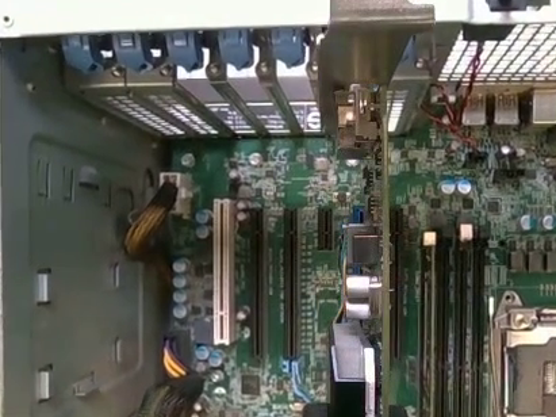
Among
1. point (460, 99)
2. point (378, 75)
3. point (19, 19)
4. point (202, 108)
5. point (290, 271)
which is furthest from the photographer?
point (290, 271)

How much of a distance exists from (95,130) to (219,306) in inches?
4.66

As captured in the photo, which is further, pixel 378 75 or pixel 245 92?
pixel 245 92

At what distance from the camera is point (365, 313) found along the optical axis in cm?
15.1

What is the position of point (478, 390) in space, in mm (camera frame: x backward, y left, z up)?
(-297, -117, -106)

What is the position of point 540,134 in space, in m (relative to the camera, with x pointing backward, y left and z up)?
(-0.300, -0.150, 0.042)

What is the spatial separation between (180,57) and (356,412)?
14.6 centimetres

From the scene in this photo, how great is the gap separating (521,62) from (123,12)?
0.520ft

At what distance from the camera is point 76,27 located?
186 mm

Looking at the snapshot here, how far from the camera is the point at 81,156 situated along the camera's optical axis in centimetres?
24.6

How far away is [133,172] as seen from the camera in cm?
29.6

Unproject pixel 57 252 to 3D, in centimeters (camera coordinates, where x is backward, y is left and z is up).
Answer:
(-22.5, 9.0, -1.8)

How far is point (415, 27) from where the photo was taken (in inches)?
4.89

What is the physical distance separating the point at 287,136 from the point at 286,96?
77 mm

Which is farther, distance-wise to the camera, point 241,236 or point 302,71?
point 241,236

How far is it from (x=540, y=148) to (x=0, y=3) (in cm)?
26.8

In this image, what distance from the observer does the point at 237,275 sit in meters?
0.32

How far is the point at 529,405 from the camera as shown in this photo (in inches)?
11.47

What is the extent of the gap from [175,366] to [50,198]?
0.12 m

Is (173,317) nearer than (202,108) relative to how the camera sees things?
No

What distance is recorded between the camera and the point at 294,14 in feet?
0.57

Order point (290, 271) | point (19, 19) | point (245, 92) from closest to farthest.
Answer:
point (19, 19) → point (245, 92) → point (290, 271)

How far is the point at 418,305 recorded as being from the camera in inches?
12.03
